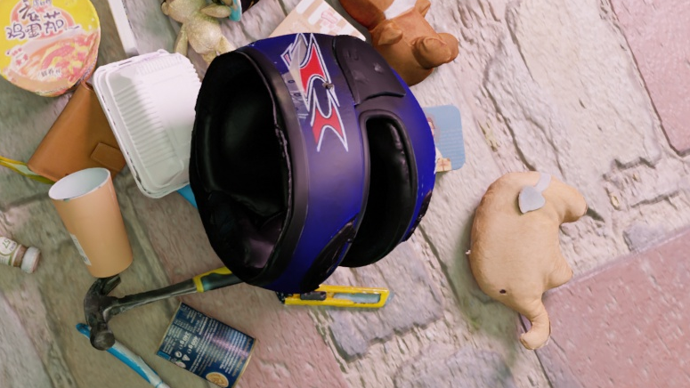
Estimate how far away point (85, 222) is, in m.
0.977
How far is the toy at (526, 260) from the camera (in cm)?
105.1
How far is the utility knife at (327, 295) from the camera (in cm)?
107.1
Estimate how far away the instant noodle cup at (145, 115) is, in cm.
100.5
